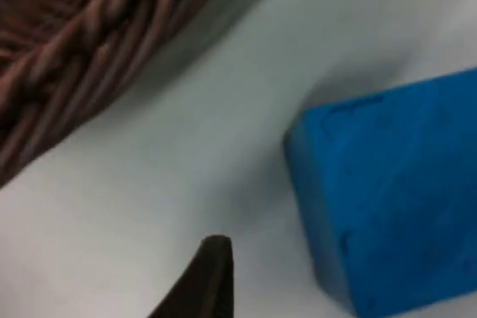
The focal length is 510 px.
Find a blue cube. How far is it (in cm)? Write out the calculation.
Pixel: (417, 183)
Edges: (388, 90), (442, 299)
Span in the image = √((442 - 388)² + (299 - 90)²) = 216 px
True span ≈ 4.9 cm
Distance = focal length · true span / span in the image = 510 · 4.9 / 216 = 11.6 cm
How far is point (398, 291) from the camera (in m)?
0.114
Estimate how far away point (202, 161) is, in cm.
16.5
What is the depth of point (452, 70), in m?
0.176
